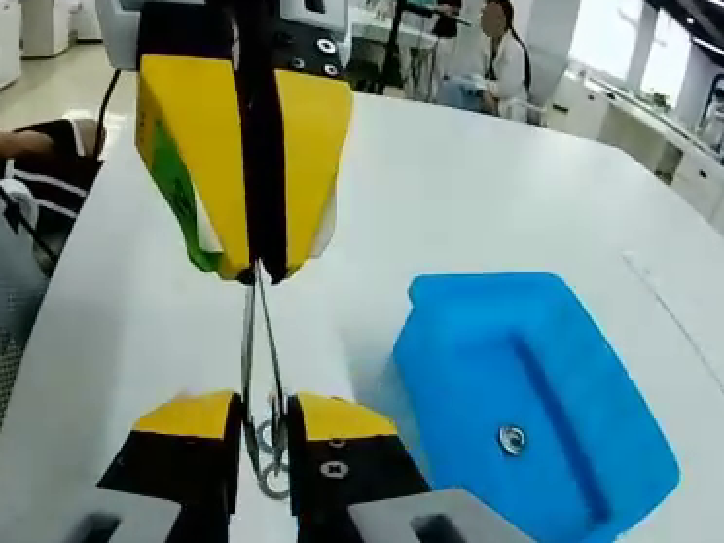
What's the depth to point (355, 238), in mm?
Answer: ~328 mm.
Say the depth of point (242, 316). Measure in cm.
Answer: ~23.6 cm.
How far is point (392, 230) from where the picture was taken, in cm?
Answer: ~35.0 cm.
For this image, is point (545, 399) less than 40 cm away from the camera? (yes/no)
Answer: Yes.
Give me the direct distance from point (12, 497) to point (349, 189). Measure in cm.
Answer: ~35.7 cm.
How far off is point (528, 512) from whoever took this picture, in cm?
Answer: ~17.8 cm.
